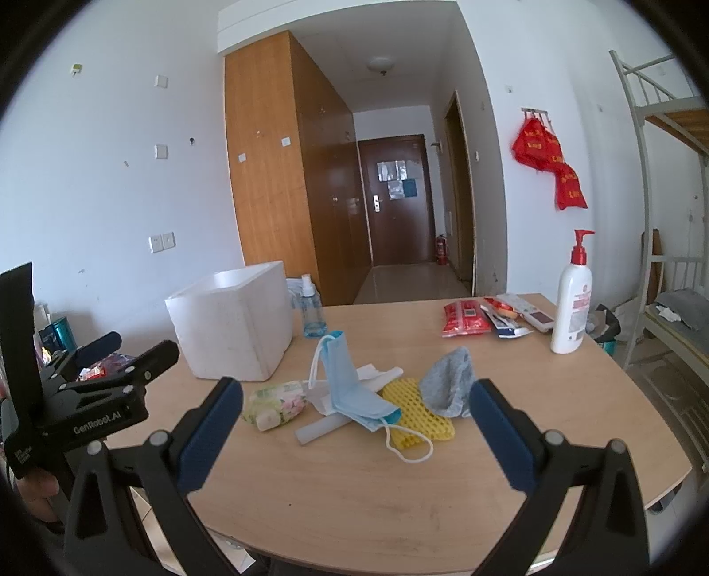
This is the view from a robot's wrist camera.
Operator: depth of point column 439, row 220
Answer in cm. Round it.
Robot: 386
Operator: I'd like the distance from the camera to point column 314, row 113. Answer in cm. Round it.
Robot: 184
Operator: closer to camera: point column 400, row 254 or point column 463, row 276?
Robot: point column 463, row 276
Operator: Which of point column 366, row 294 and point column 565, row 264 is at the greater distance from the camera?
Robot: point column 366, row 294
